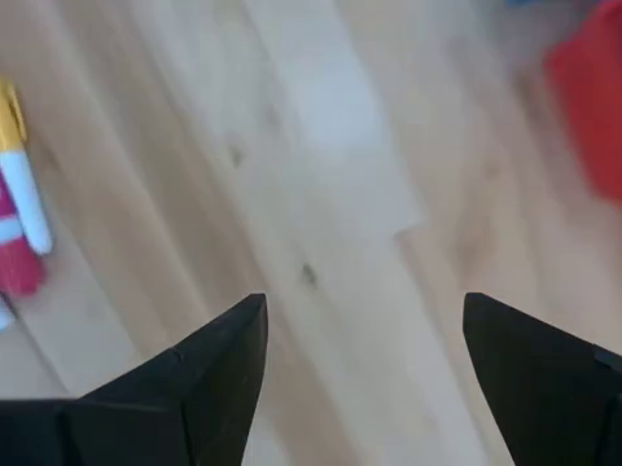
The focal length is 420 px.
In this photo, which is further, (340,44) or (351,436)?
(351,436)

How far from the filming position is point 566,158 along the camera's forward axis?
23.8cm

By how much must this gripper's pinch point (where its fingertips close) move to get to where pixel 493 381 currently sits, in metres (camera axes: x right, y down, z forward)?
(0.025, 0.013, -0.020)

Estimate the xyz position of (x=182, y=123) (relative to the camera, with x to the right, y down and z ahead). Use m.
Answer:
(-0.066, -0.056, 0.218)

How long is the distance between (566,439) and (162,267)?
0.201m

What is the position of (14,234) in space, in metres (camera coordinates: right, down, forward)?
(-0.141, 0.001, 0.203)

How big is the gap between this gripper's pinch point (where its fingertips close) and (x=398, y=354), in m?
0.150

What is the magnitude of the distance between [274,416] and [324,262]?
3.72 inches

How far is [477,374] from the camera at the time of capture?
0.316ft

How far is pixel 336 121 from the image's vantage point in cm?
22.5

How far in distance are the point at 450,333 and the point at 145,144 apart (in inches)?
7.84

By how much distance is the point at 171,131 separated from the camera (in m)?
0.218

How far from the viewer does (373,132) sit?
227mm

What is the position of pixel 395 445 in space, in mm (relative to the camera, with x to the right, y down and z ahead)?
(52, 129, 251)

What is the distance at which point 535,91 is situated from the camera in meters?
0.232

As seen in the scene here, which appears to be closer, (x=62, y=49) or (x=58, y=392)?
(x=62, y=49)

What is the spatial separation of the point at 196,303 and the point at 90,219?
7.0cm

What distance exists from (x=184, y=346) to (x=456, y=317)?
0.203m

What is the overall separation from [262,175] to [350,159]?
1.90 inches

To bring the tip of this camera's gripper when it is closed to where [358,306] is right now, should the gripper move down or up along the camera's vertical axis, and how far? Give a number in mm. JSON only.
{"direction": "down", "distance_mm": 22}

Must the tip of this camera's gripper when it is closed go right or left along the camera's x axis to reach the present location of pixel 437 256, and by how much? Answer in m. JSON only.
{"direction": "right", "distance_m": 0.058}

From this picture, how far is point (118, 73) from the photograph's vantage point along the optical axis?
213mm

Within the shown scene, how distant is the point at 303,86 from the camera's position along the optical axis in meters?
0.221

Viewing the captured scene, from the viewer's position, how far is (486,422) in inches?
10.03

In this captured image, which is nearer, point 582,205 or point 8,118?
point 8,118
